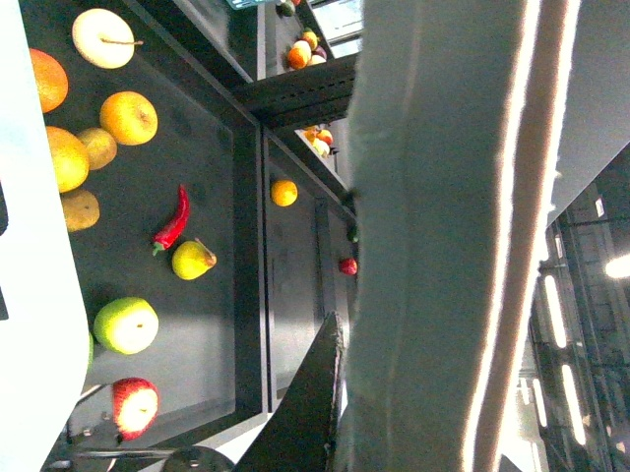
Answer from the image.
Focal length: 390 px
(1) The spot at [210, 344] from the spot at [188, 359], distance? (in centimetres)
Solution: 6.9 cm.
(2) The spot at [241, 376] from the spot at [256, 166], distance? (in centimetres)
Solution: 48.2 cm.
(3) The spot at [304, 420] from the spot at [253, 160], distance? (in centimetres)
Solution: 92.9 cm.
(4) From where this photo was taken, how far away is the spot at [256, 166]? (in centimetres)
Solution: 95.0 cm.
